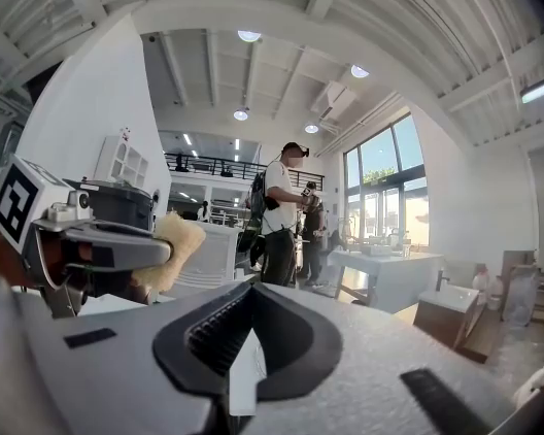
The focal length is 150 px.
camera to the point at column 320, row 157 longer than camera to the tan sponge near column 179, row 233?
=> yep
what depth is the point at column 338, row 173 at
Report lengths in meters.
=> 6.051 m
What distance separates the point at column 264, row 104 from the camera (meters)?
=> 5.080 m
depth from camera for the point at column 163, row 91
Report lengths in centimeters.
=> 367.9 cm
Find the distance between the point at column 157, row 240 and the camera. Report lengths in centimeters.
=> 12.2 cm
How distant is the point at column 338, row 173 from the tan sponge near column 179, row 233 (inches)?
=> 268.2 in
